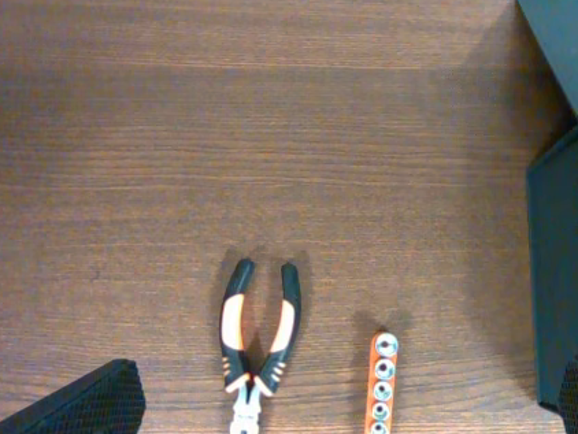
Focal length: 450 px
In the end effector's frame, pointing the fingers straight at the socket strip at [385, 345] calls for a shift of 2 cm to the right and 14 cm down.
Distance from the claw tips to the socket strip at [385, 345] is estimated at 22 cm.
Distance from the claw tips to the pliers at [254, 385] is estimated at 23 cm.
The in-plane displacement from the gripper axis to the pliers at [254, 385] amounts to 7 cm to the left and 16 cm down.
